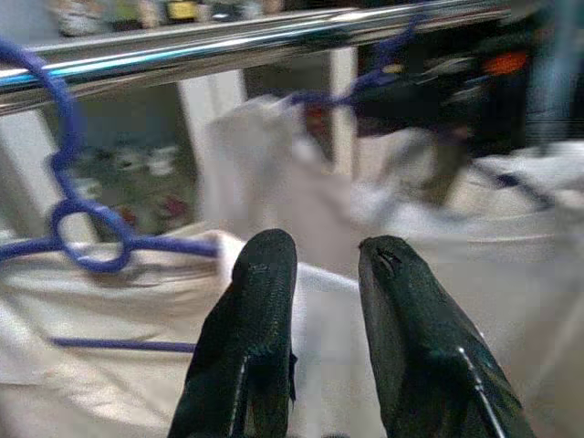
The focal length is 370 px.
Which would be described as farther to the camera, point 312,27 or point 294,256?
point 312,27

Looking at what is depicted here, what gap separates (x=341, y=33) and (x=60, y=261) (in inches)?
7.90

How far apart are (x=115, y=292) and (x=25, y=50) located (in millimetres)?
127

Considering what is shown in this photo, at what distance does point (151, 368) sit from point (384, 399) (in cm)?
20.1

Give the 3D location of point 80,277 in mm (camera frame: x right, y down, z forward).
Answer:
(-119, 32, 204)

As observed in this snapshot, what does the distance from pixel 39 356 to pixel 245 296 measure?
221 millimetres

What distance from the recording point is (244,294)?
6.9 centimetres

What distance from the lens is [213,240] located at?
176 mm

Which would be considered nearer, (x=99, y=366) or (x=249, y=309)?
(x=249, y=309)

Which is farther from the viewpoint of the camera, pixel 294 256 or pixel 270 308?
pixel 294 256

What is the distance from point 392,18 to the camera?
0.22 meters

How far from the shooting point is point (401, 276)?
0.07 m

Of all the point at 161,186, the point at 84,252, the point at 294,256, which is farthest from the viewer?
the point at 161,186

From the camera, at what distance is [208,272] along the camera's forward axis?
0.19 metres

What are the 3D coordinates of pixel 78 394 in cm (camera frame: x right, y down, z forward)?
(-13.9, 11.1, 23.4)

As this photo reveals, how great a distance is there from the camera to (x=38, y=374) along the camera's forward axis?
0.734 ft

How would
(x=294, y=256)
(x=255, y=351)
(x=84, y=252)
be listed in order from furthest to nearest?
(x=84, y=252)
(x=294, y=256)
(x=255, y=351)

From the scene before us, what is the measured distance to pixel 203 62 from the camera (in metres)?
0.18

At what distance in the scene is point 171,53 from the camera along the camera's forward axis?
6.54 inches

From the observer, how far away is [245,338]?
0.06m

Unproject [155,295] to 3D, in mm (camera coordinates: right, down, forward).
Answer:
(-79, 42, 207)

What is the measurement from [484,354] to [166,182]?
2.778 ft

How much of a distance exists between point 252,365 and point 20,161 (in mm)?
685
